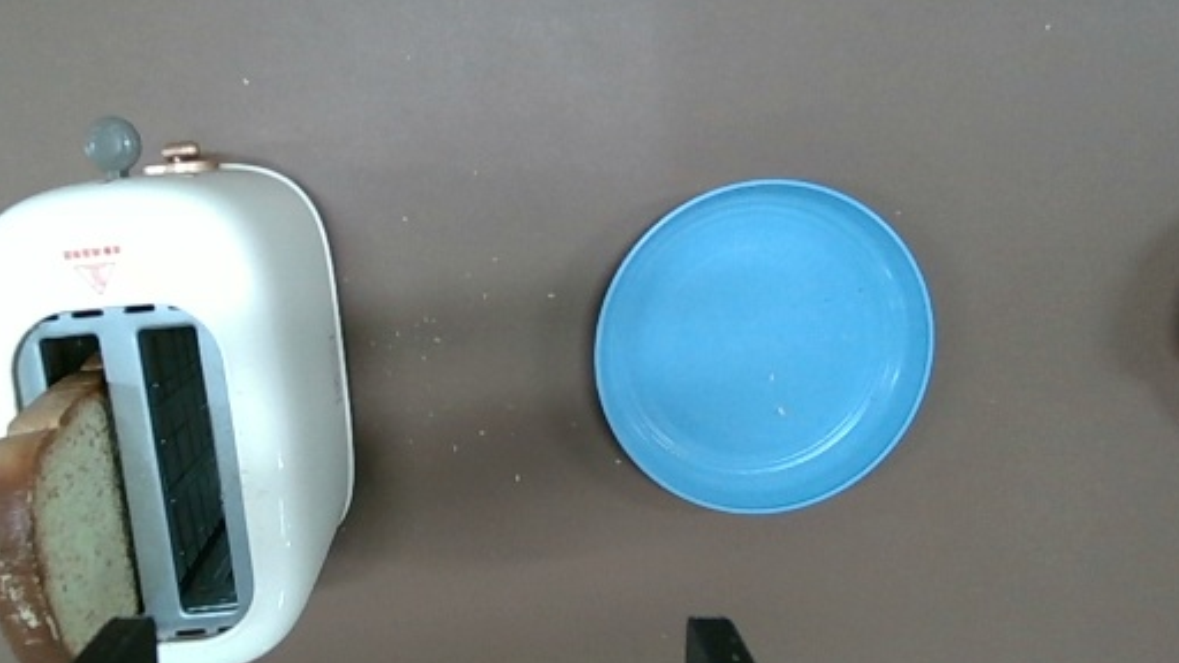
Query: Before the grasp: does the blue plate fit within a 0.14 metres grip aperture?
Result: No.
Query: At what distance from the camera does the bread slice appear? (in m) Number only.
Result: 0.327
Query: Camera-to-toaster range? (in m) Number only.
Result: 0.364
